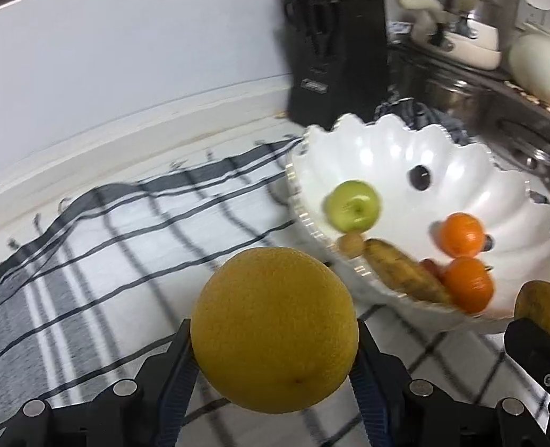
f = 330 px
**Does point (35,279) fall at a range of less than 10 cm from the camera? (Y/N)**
N

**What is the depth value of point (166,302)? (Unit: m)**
0.245 m

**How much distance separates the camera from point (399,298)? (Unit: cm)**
18.4 cm

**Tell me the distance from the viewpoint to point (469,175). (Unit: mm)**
347 mm

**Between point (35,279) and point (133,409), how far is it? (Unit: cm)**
27.1 cm

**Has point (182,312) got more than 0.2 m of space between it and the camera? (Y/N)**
Y

